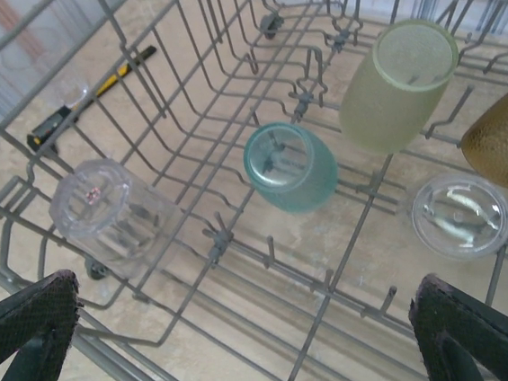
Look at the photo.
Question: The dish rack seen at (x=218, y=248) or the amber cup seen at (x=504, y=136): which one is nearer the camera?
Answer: the amber cup

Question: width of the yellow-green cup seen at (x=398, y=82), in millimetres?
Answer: 70 mm

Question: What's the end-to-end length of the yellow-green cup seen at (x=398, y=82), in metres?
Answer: 0.121 m

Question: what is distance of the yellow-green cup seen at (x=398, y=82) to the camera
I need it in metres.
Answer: 0.265 m

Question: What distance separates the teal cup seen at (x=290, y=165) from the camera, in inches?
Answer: 10.3 in

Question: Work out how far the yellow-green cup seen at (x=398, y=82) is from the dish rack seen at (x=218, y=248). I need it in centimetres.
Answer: 21.0 cm

